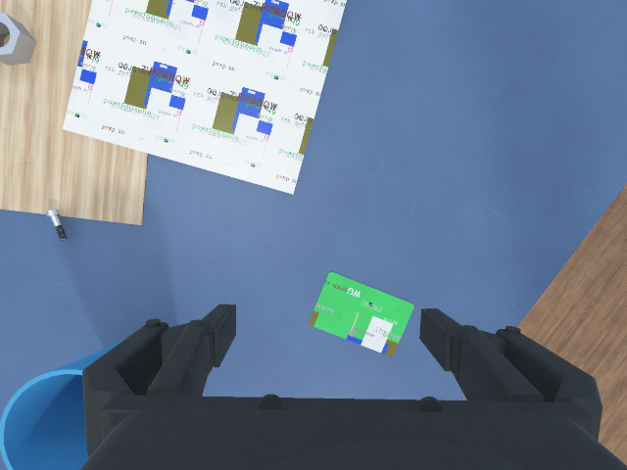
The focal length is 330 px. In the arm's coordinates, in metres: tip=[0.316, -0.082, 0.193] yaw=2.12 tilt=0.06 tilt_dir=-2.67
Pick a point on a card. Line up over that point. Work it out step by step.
Card: pixel (361, 314)
Going straight down, the gripper lands at: (317, 265)
Gap right in the picture ≈ 0.041 m
Gap up in the picture ≈ -0.045 m
Picture right, in the arm's axes = (cos(yaw), sin(yaw)) = (cos(2.12), sin(2.12)) = (-0.522, 0.853)
Picture up, in the arm's axes = (-sin(yaw), cos(yaw)) = (-0.853, -0.522)
Move = gap right × picture right + gap up × picture up = 0.041 × (-0.522, 0.853) + (-0.045) × (-0.853, -0.522) = (0.017, 0.058) m
Target = tip + move = (0.316, -0.082) + (0.017, 0.058) = (0.333, -0.024) m
Length of the move = √(0.017² + 0.058²) = 0.060 m
Lined up already (within 0.02 m)? 0.060 ≥ 0.02, so no
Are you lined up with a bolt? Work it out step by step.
Bolt: pixel (57, 223)
Going straight down, the gripper lands at: (317, 265)
Gap right in the picture ≈ -0.228 m
Gap up in the picture ≈ 0.033 m
Picture right, in the arm's axes = (cos(yaw), sin(yaw)) = (cos(2.12), sin(2.12)) = (-0.522, 0.853)
Picture up, in the arm's axes = (-sin(yaw), cos(yaw)) = (-0.853, -0.522)
Move = gap right × picture right + gap up × picture up = -0.228 × (-0.522, 0.853) + 0.033 × (-0.853, -0.522) = (0.091, -0.212) m
Target = tip + move = (0.316, -0.082) + (0.091, -0.212) = (0.407, -0.294) m
Length of the move = √(0.091² + (-0.212)²) = 0.231 m
Lined up (within 0.02 m)? 0.231 ≥ 0.02, so no
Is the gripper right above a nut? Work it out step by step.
Nut: pixel (18, 42)
Going straight down, the gripper lands at: (317, 265)
Gap right in the picture ≈ -0.250 m
Gap up in the picture ≈ 0.181 m
Picture right, in the arm's axes = (cos(yaw), sin(yaw)) = (cos(2.12), sin(2.12)) = (-0.522, 0.853)
Picture up, in the arm's axes = (-sin(yaw), cos(yaw)) = (-0.853, -0.522)
Move = gap right × picture right + gap up × picture up = -0.250 × (-0.522, 0.853) + 0.181 × (-0.853, -0.522) = (-0.024, -0.308) m
Target = tip + move = (0.316, -0.082) + (-0.024, -0.308) = (0.292, -0.390) m
Length of the move = √((-0.024)² + (-0.308)²) = 0.309 m
Lined up (within 0.02 m)? 0.309 ≥ 0.02, so no
